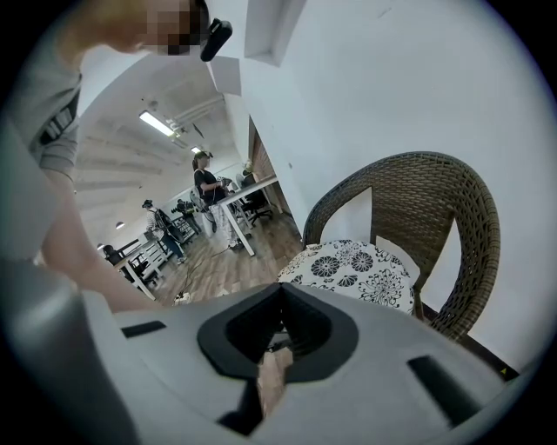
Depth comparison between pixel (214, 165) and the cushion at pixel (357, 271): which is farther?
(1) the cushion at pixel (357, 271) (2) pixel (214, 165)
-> 2
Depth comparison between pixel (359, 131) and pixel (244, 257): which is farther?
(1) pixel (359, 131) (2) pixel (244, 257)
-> 2
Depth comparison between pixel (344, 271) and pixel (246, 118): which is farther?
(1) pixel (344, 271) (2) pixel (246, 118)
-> 2
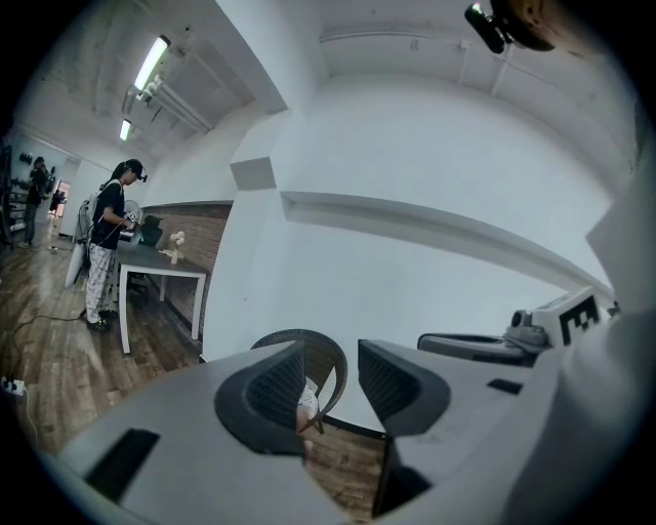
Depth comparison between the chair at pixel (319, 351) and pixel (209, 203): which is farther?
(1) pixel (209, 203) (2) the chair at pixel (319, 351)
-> 1
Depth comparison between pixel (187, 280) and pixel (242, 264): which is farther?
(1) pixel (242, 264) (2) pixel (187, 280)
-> 2
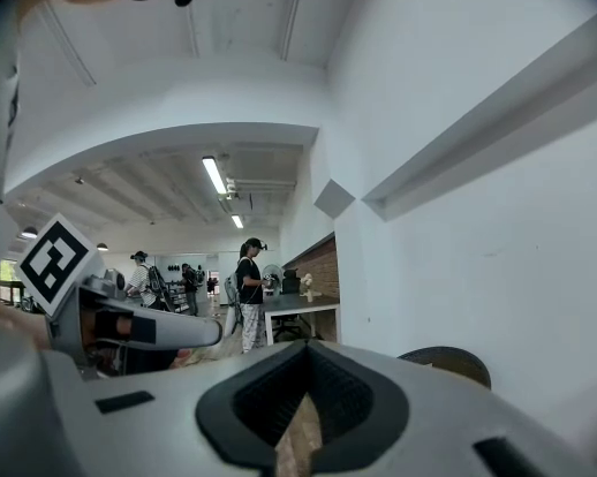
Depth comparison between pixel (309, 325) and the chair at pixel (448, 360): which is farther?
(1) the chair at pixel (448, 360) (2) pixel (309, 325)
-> 2
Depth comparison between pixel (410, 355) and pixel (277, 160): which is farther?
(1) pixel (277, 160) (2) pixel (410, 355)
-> 1
